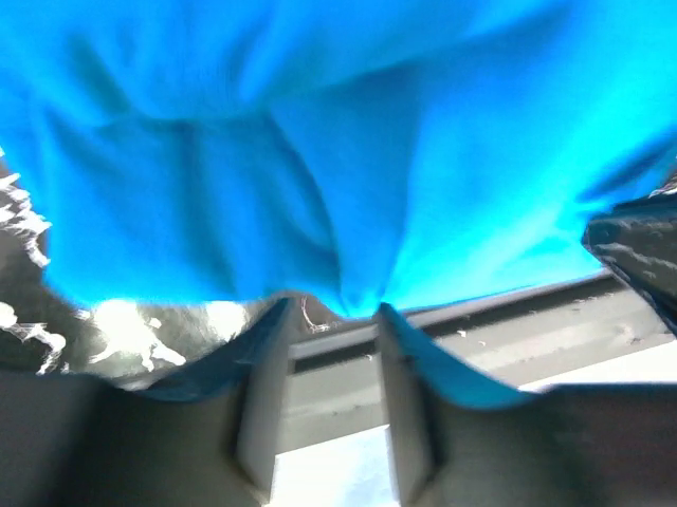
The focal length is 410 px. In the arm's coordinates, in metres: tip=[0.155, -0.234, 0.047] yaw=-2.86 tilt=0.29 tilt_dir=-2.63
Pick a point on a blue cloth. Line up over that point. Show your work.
Blue cloth: pixel (407, 153)
Spot straight below the gripper: (311, 240)
Error right in the picture: about 0.021 m
Error up in the picture: about 0.059 m
Picture right, in the arm's axes = (cos(yaw), sin(yaw)) = (cos(-2.86), sin(-2.86)) = (-0.961, -0.278)
Picture up, in the arm's axes = (-sin(yaw), cos(yaw)) = (0.278, -0.961)
Move = error right * picture right + error up * picture up = 0.021 * (-0.961, -0.278) + 0.059 * (0.278, -0.961) = (-0.004, -0.063) m
New position = tip + move = (0.155, -0.234) + (-0.004, -0.063) = (0.151, -0.297) m
Distance to move = sqrt((-0.004)^2 + (-0.063)^2) = 0.063 m
Lined up before the move (within 0.02 m)? 0.063 >= 0.02, so no
